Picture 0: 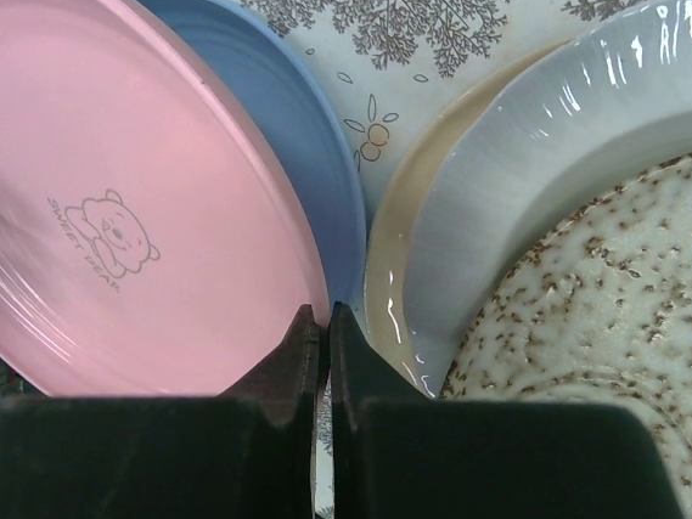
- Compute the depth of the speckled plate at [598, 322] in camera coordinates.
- 15.1cm.
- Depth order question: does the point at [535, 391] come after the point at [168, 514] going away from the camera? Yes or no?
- Yes.
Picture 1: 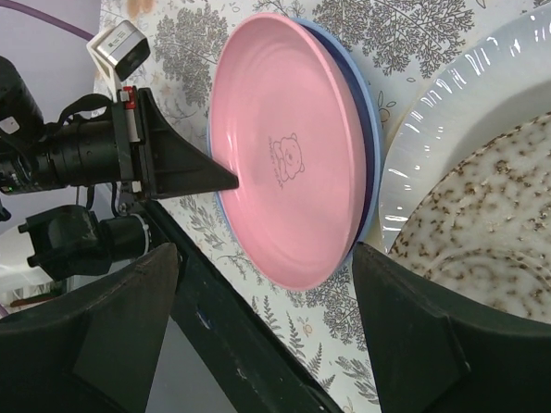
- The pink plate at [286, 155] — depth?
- 29.5cm.
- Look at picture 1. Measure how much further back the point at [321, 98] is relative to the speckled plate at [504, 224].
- 8.7cm.
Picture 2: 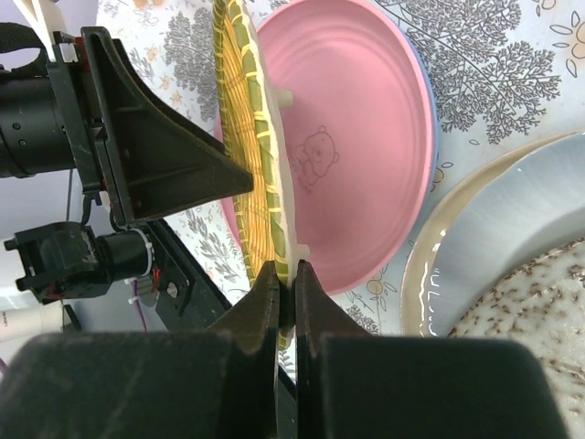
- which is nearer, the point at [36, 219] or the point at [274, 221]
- The point at [274, 221].
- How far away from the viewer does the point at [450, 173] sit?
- 21.6cm.
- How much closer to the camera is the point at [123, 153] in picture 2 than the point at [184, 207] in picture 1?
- 25.5cm.
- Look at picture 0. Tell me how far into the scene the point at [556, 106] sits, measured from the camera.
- 13.2cm.
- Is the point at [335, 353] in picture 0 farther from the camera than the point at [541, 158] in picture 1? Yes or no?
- No.
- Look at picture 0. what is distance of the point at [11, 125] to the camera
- 16.5cm.
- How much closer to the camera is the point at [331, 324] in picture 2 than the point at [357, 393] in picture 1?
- 21.3cm.
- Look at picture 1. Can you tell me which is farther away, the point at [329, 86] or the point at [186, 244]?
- The point at [186, 244].
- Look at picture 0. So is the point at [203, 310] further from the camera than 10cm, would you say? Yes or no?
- Yes.
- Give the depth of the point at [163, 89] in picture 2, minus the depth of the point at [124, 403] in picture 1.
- 32.2cm.
